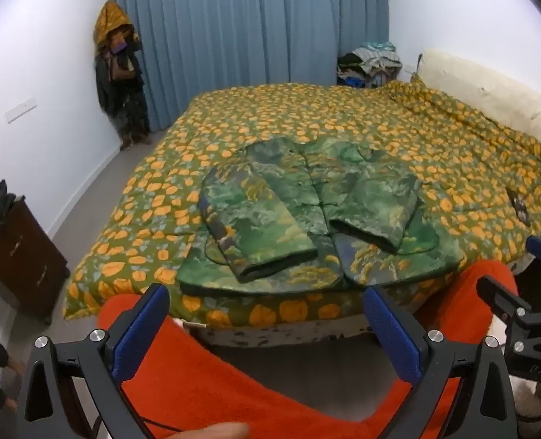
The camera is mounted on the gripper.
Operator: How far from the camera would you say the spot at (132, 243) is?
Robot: around 47.0 centimeters
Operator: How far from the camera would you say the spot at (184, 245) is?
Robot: around 46.6 centimeters
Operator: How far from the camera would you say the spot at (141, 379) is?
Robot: around 19.0 centimeters
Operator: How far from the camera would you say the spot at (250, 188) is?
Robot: around 51.9 centimeters
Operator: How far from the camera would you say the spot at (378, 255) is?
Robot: around 37.8 centimeters
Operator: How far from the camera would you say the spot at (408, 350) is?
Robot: around 6.5 centimeters
